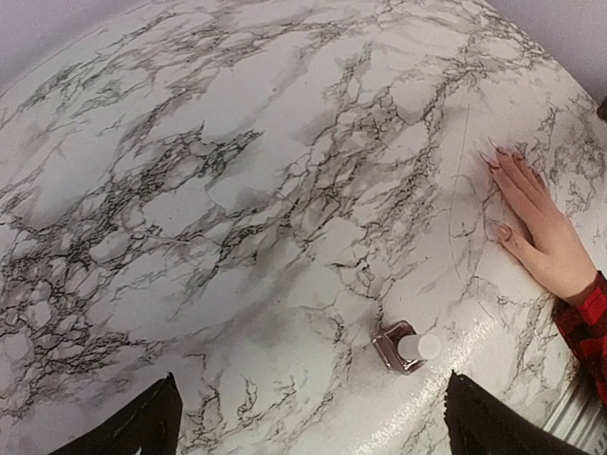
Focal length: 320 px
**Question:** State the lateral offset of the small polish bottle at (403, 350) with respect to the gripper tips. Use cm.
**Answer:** 5.7 cm right, approximately.

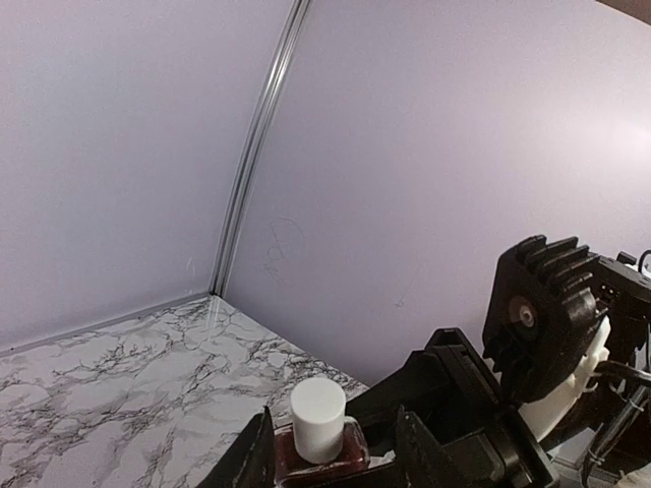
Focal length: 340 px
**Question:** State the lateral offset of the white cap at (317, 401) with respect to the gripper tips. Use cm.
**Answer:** 0.5 cm left, approximately.

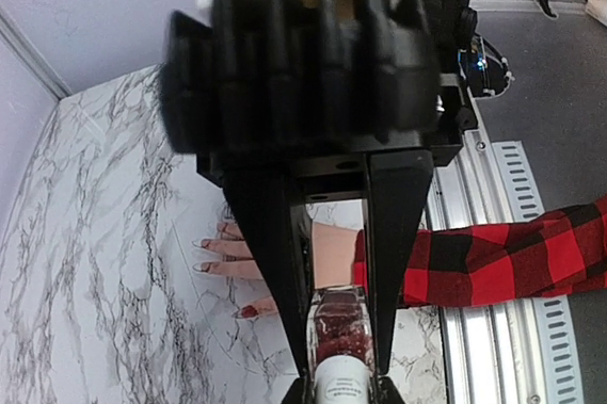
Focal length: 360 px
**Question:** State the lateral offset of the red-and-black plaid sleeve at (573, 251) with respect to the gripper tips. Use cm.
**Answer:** 20.6 cm right, approximately.

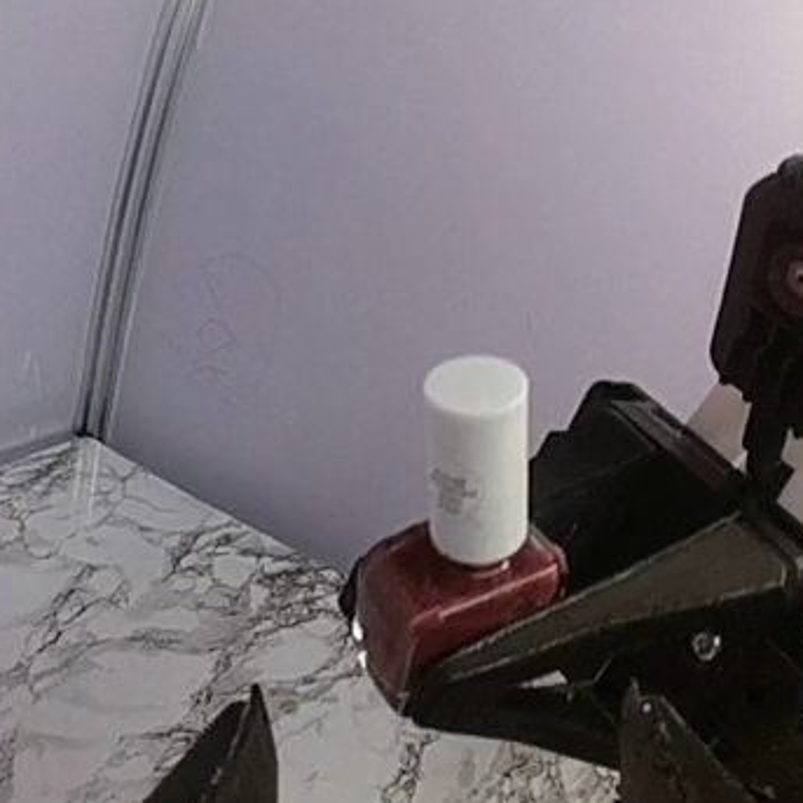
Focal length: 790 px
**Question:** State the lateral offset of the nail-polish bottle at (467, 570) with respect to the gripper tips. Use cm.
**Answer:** 0.4 cm right, approximately.

